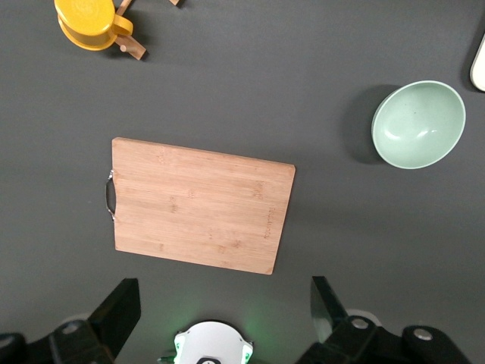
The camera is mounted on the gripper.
Prompt: Side offset from my fingertips to the yellow cup at (89, 23)?
Response: 7.4 inches left, more or less.

Prompt: Distance the end effector must still advance to draw even with the cutting board at (206, 208)?
Response: 15.5 inches or so.

Prompt: Should the end effector go left or right so it's aligned with the cutting board at (206, 208)?
Response: From what I can see, left.

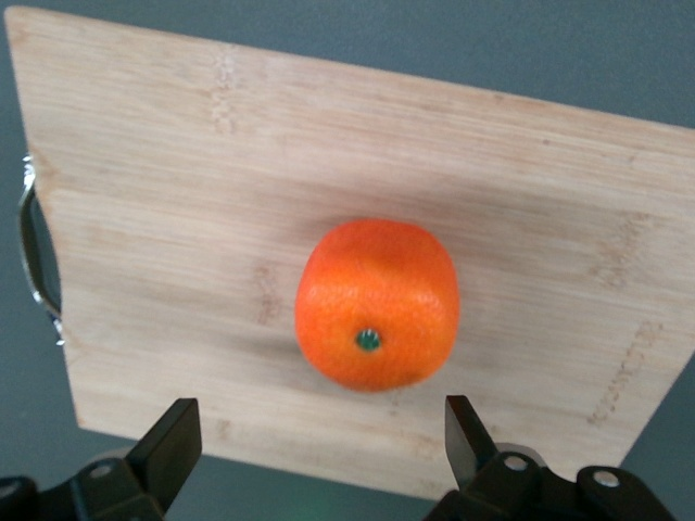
Prompt: Side offset from my fingertips to the orange at (377, 293)?
Response: 0.8 inches right, more or less.

Prompt: Distance the end effector must still advance to draw even with the cutting board at (197, 162)?
Response: 1.3 inches or so.

Prompt: Should the end effector go left or right so it's aligned with the cutting board at (197, 162)?
Response: From what I can see, left.

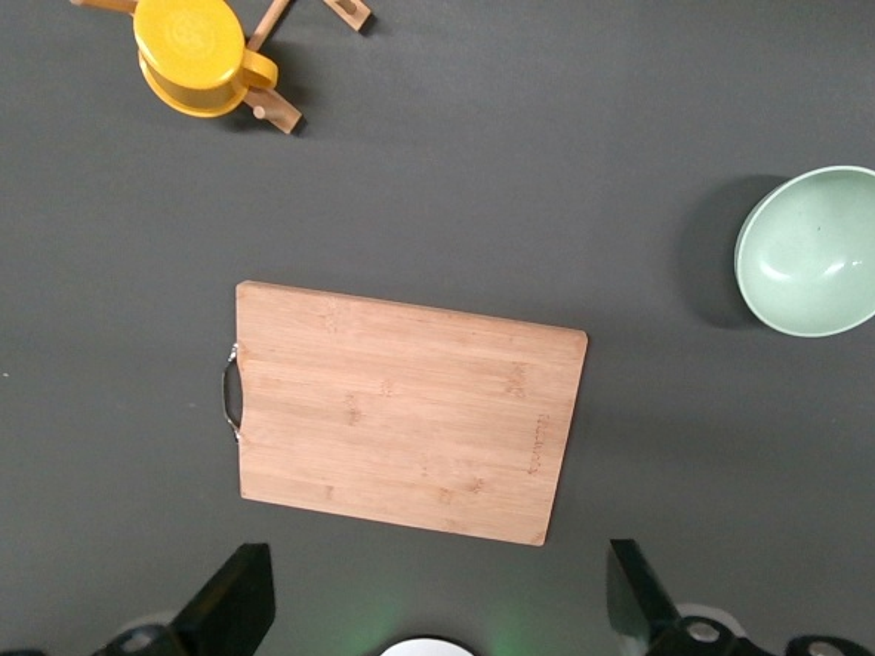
Prompt: Side offset from my fingertips to the yellow cup at (199, 65)?
Response: 7.1 inches left, more or less.

Prompt: Distance the end effector must still advance to draw even with the cutting board at (393, 413)?
Response: 15.8 inches or so.

Prompt: Should the end effector go left or right so it's aligned with the cutting board at (393, 413)?
Response: From what I can see, left.

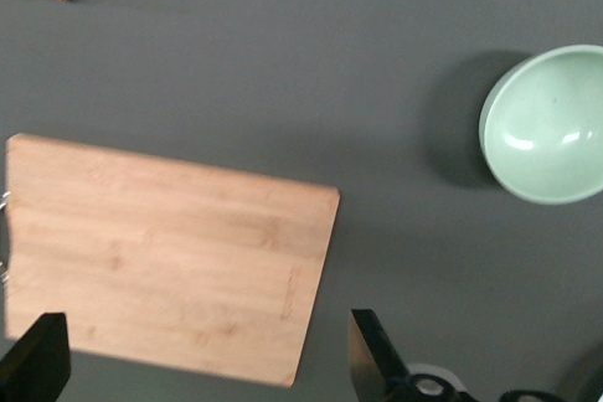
Prompt: Side offset from my fingertips to the cutting board at (183, 266)?
Response: 2.0 inches left, more or less.

Prompt: Distance the end effector must still advance to draw even with the cutting board at (183, 266)?
Response: 13.0 inches or so.

Prompt: Should the end effector go left or right so it's aligned with the green bowl at (557, 114)?
Response: From what I can see, right.

